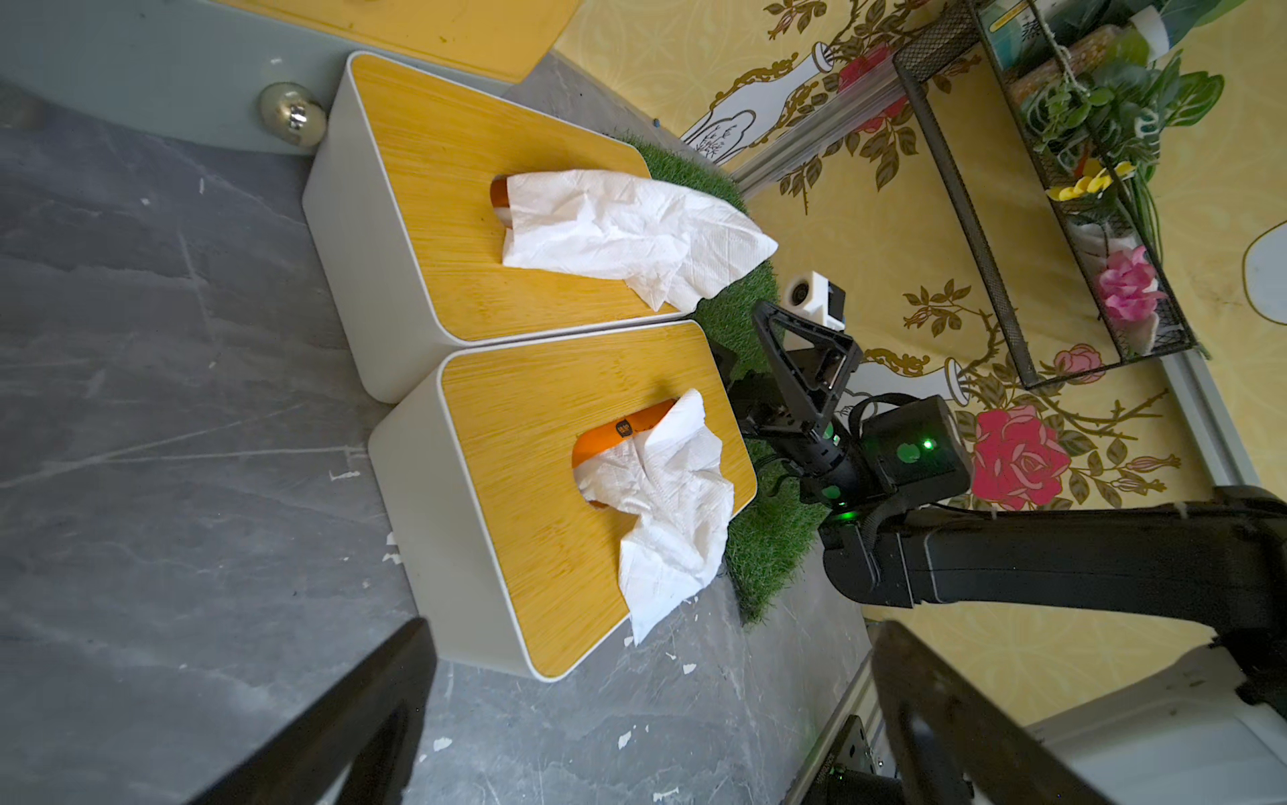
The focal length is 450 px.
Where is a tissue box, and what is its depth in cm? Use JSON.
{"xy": [507, 546], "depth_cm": 17.3}
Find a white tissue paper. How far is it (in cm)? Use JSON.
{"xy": [605, 225], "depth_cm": 21.9}
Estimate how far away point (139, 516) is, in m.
0.17
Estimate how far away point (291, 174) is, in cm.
24.3
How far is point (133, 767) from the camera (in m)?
0.15
